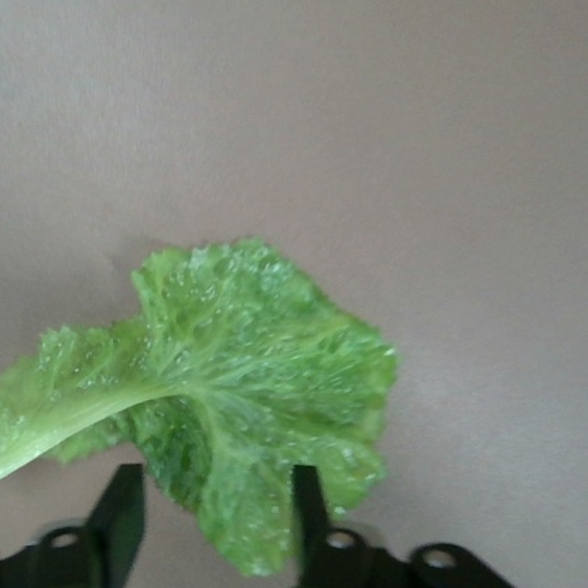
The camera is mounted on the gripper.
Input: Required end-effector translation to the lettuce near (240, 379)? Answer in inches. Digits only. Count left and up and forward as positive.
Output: -0.3, +1.2, +2.2
